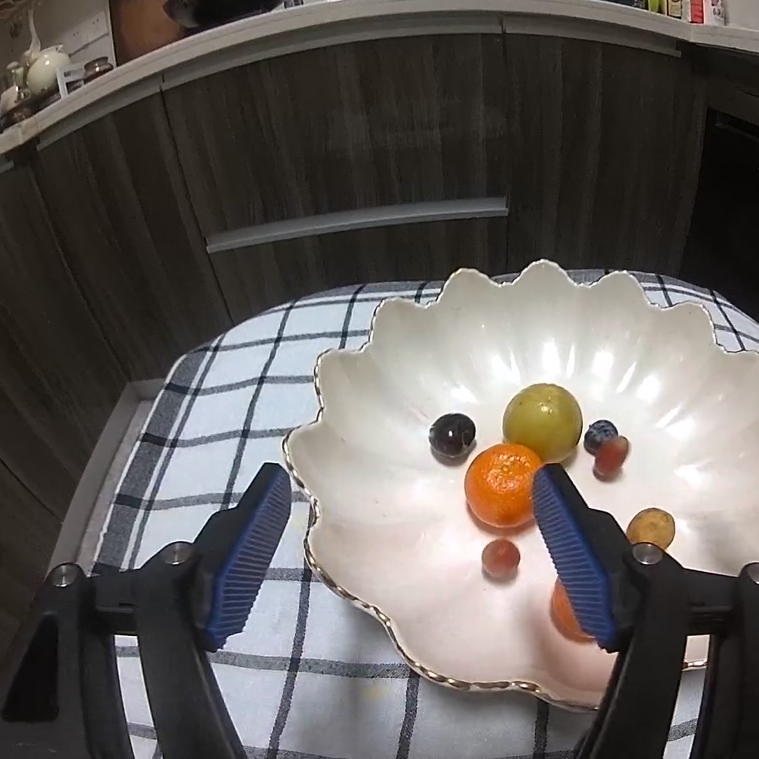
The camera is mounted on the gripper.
Question: Which side edge of the image is the yellow-green round fruit at [542, 422] close to, left or right?
Answer: right

Question: Suppose a sheet of paper hides the photo's right half. Would most of the little tan fruit at [651, 528] be hidden?
Answer: yes

Question: If columns are counted from the image's left edge, is the little tan fruit at [651, 528]'s column number minus the mandarin at [502, 484]'s positive or negative?
Answer: positive

Question: From which side should air be blown at the small reddish fruit at [611, 457] to move it away from the photo's middle, right or left?
Answer: left

Question: Does the checked cloth at [250, 387] appear somewhere other than right of the photo's centre?
Answer: yes

Question: Which side should I shove the mandarin at [502, 484] from, right or left, so it slides out of the frame across the more distant side edge?
Answer: right

